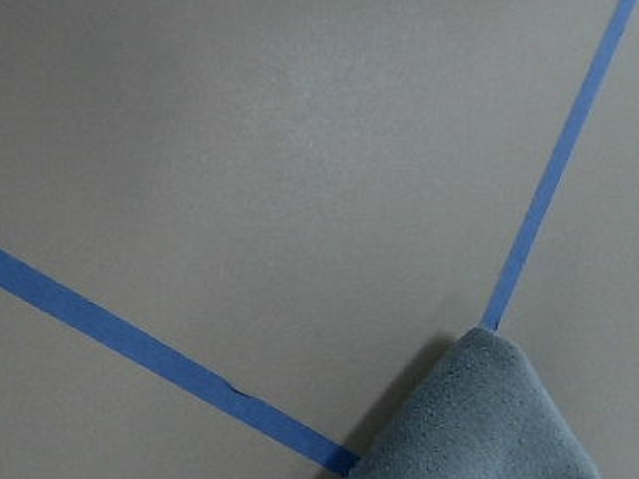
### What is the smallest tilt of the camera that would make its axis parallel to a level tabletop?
around 58 deg

